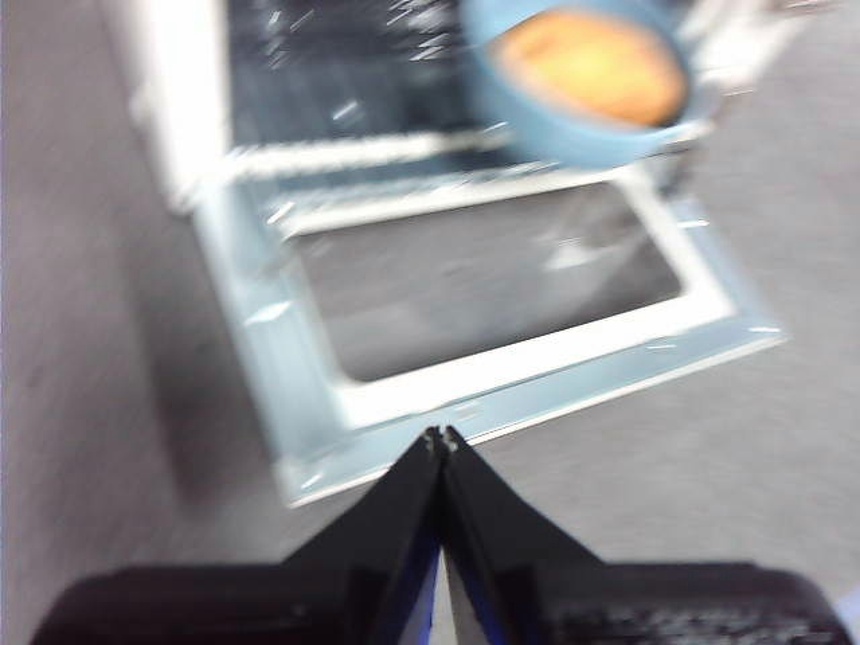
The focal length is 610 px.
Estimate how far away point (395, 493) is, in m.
0.10
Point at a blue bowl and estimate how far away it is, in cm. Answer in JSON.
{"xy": [551, 133], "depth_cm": 30.9}
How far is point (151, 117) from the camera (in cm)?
33.0
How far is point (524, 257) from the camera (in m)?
0.39
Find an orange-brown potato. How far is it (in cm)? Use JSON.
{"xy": [605, 66], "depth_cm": 33.3}
